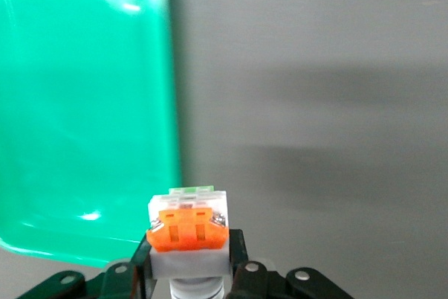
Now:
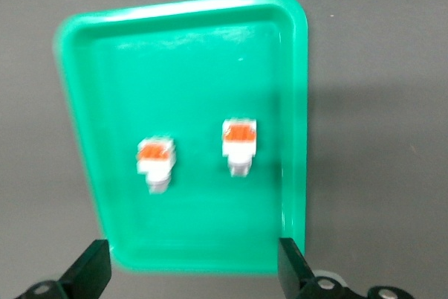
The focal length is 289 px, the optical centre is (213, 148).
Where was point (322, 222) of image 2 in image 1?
hidden
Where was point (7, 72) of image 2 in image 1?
out of view
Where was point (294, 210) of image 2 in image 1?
hidden
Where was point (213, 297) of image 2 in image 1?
hidden
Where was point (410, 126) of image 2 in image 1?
[298, 132]
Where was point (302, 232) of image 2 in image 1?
hidden
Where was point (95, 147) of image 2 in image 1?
out of view
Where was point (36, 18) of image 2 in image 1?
out of view
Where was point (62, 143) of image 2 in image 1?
out of view
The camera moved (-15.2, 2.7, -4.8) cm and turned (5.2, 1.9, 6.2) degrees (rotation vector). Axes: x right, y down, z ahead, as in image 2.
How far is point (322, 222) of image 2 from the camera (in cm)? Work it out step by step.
In image 1: hidden, so can't triangulate
Depth ≈ 37.6 cm
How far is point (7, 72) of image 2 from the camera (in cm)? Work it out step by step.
In image 1: out of view, so can't triangulate
Depth ≈ 36.1 cm
